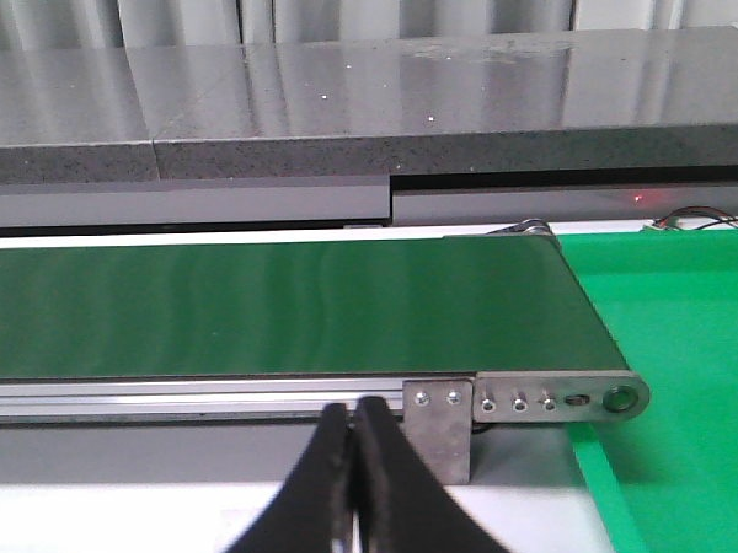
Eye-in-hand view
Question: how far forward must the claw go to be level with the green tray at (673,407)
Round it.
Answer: 0.21 m.

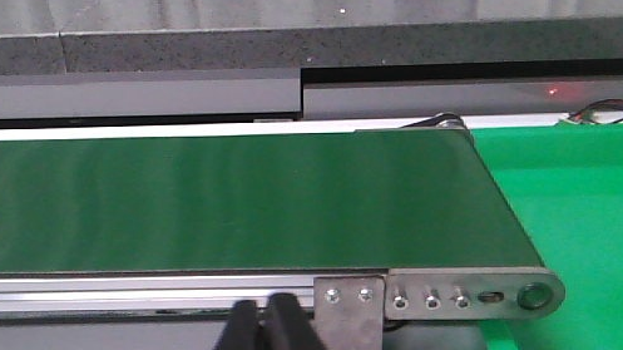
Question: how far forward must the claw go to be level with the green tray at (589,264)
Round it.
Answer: 0.25 m.

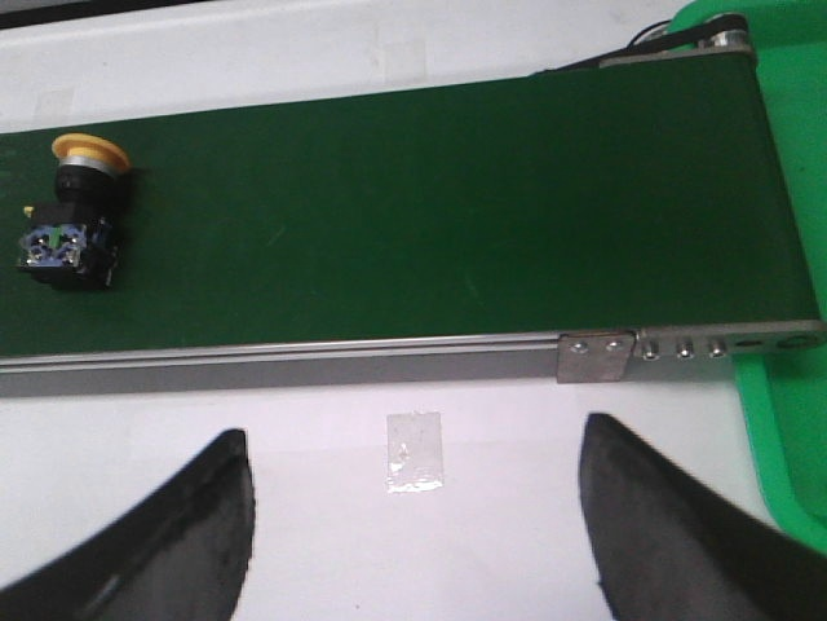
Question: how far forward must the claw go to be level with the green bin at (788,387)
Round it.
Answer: 0.19 m.

